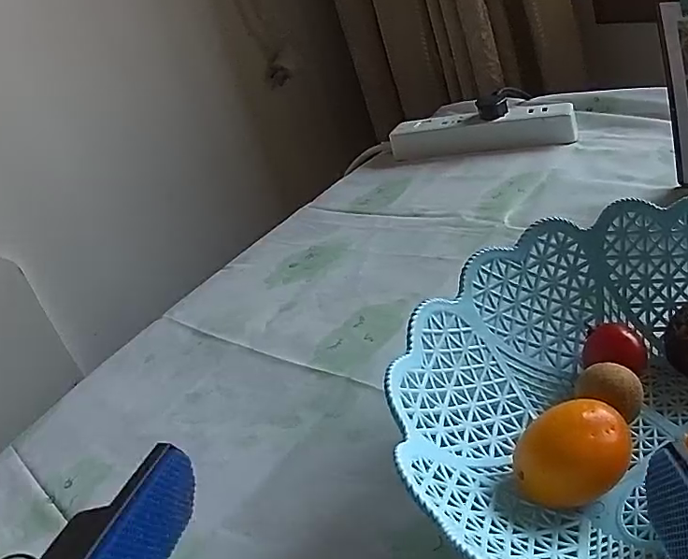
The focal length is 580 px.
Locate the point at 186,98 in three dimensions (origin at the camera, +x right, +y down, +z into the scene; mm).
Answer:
(-222, -247, 747)

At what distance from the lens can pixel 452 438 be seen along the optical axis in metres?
0.204

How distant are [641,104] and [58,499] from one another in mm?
605

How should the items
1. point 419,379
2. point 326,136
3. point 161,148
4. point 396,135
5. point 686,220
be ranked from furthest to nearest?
1. point 326,136
2. point 161,148
3. point 396,135
4. point 686,220
5. point 419,379

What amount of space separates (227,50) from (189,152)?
0.537 feet

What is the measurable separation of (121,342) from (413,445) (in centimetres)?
62.6

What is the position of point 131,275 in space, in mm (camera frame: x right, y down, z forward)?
(-282, -6, 723)

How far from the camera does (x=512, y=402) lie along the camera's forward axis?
23.1 cm

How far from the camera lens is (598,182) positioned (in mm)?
410

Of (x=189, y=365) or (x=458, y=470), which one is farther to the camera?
(x=189, y=365)

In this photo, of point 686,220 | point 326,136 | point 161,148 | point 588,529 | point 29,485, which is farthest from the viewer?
point 326,136

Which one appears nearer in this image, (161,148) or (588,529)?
(588,529)

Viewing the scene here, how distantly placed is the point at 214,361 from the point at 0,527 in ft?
0.577

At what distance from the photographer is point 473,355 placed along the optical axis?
238 mm

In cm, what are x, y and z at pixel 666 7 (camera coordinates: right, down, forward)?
(23.1, -20.4, 33.9)

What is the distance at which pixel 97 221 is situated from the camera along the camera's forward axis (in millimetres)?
679

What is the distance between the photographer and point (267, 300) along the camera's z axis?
403mm

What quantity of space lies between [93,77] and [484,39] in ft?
1.752

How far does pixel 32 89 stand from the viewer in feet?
1.929

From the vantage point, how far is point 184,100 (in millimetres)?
745

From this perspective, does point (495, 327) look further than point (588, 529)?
Yes

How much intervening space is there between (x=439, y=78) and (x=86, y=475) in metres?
0.765

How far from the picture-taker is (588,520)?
18.2cm
